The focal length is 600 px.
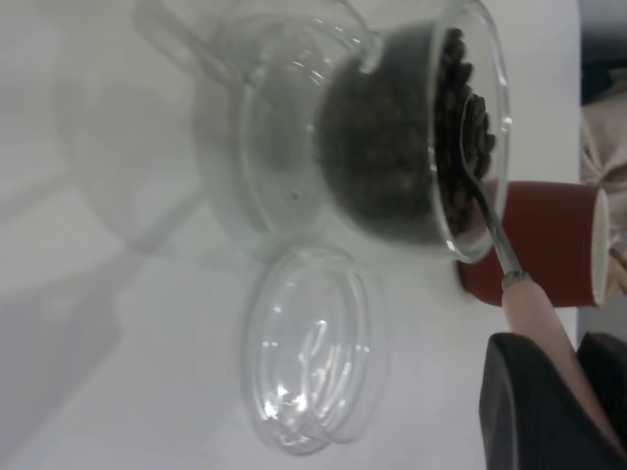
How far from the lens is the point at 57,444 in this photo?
0.546 ft

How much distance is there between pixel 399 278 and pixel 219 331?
155mm

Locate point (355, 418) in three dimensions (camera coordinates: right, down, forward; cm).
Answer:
(1.8, 9.1, 31.0)

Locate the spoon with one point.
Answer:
[534,308]

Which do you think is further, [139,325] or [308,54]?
[308,54]

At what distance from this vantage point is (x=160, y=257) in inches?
7.73

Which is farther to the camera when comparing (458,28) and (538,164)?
(538,164)

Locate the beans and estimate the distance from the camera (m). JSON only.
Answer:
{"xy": [449, 108], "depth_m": 0.211}

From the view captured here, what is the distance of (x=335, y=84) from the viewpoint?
20.3 centimetres

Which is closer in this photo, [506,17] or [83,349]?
[83,349]

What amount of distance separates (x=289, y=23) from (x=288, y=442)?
181mm

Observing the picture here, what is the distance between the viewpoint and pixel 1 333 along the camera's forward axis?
152 mm

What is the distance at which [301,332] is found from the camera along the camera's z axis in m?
0.27

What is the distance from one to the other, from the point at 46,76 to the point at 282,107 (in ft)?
0.35

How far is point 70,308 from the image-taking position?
6.64 inches

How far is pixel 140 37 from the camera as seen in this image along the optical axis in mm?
189

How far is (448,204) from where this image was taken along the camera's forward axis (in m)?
0.21

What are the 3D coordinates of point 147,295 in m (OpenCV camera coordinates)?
(-0.055, 0.017, 0.192)

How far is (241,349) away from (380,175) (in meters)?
0.09
